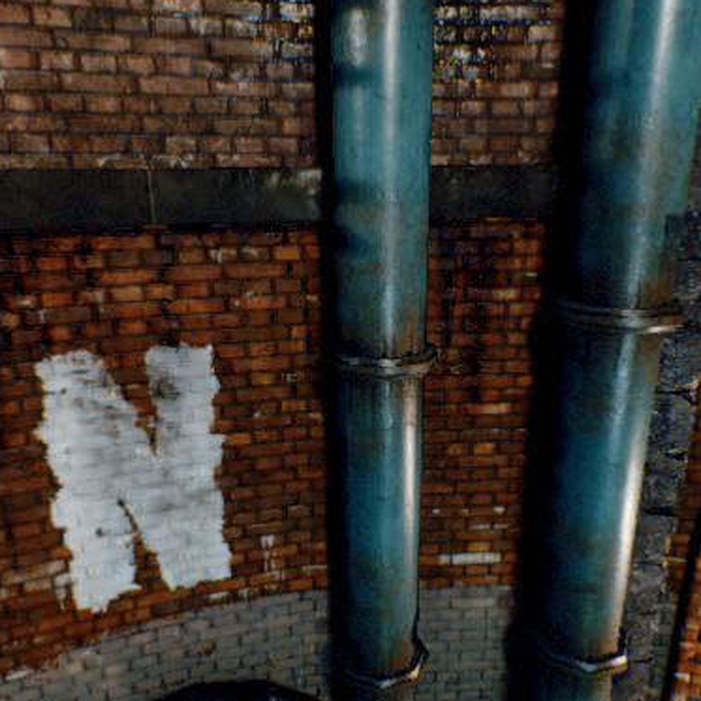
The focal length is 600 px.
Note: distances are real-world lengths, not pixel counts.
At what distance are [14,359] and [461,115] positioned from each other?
2.74 metres

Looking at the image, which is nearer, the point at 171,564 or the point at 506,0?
the point at 506,0

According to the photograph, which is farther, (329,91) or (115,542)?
(115,542)

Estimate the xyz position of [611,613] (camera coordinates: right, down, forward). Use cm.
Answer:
(156, 159, 354)

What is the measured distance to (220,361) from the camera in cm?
349

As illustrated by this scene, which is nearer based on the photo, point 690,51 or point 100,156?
point 690,51

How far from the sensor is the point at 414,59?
9.08 ft

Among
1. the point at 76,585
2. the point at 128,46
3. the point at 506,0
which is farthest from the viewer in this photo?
the point at 76,585

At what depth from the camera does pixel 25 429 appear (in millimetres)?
3212

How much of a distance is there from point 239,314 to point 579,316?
6.06 ft

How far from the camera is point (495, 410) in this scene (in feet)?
12.6

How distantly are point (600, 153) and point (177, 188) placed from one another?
211 centimetres

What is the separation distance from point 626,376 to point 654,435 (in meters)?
0.76

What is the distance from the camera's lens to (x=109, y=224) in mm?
3052

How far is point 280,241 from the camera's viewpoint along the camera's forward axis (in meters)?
3.43

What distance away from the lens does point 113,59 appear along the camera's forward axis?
118 inches

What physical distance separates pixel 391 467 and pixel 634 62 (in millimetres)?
2241

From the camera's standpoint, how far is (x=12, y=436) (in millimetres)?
3191

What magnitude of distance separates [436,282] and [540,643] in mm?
2357

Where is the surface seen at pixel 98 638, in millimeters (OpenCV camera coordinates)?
(-1578, 1805, 3638)

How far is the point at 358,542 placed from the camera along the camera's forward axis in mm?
3390

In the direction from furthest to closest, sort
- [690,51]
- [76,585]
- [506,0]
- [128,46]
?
[76,585] → [506,0] → [128,46] → [690,51]

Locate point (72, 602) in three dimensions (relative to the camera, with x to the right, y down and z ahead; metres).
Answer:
(-1.68, 1.53, 3.53)
